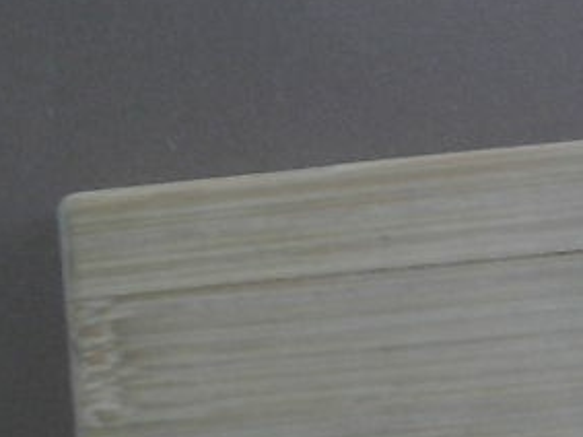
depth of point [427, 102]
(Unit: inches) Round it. Depth: 7 in.
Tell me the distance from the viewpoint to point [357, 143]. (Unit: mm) Around 188 mm.
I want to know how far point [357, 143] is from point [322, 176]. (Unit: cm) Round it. I get 2 cm.
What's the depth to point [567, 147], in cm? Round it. That's 17 cm.
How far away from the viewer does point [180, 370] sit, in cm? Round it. Point [180, 370] sits about 17 cm away.
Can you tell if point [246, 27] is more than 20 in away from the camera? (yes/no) no
